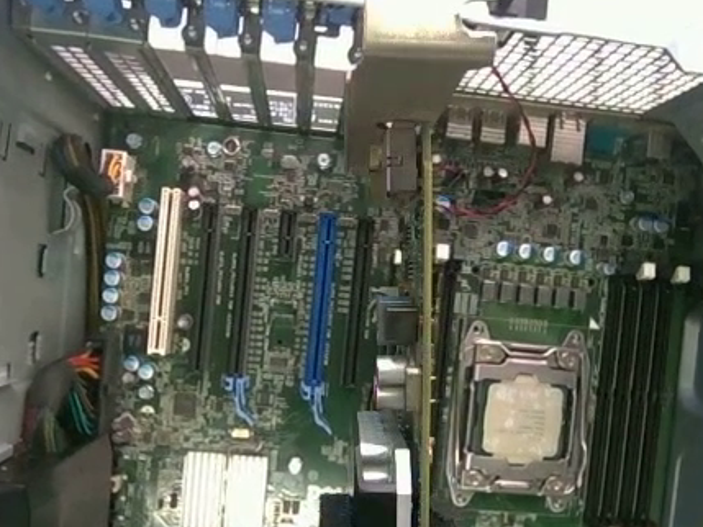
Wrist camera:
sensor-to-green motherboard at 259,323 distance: 0.345 m.
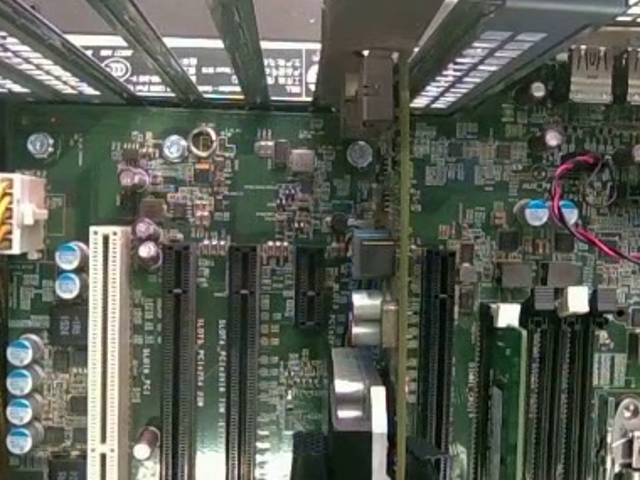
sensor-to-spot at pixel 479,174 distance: 0.214 m.
